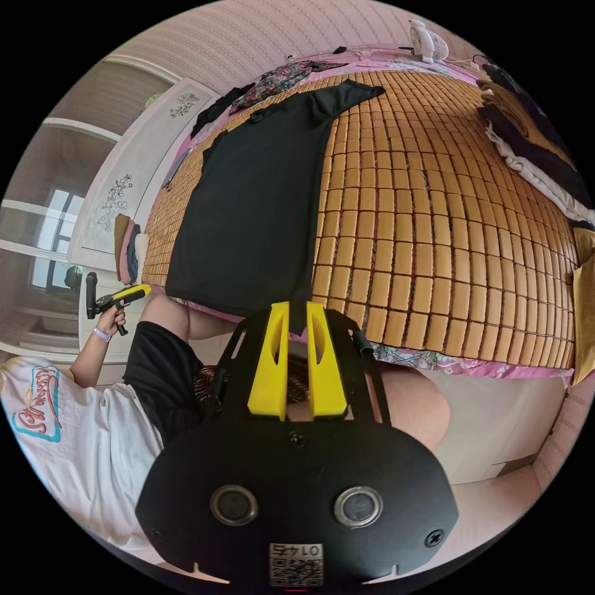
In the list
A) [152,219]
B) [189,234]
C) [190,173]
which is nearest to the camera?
[189,234]

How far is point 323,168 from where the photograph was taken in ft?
0.721

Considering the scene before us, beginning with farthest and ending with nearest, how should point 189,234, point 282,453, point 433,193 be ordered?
point 189,234 → point 433,193 → point 282,453

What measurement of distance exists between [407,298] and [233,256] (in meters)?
0.268

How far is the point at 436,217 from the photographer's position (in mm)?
144

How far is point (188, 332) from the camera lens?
51.0cm

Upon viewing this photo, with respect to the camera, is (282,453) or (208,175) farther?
(208,175)

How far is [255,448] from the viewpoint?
41mm

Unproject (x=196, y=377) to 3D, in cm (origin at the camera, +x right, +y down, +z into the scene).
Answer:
(-25.8, 18.5, 37.6)

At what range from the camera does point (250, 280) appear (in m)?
0.259

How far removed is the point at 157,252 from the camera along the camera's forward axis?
536mm

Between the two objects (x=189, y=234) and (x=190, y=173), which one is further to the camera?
(x=190, y=173)

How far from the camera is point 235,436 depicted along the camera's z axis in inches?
1.72

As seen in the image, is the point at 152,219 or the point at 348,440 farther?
the point at 152,219

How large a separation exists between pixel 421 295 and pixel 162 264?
2.206 ft

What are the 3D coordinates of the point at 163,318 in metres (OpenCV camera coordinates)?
(-0.392, 0.041, 0.418)

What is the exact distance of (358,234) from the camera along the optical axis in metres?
0.187

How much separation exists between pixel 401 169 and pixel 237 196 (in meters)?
0.296

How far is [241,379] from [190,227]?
46.2cm

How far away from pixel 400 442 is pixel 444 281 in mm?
167

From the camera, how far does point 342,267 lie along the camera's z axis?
0.193m

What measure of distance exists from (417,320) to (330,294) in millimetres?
99

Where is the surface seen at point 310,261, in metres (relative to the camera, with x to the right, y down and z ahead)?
(0.016, -0.053, 0.210)
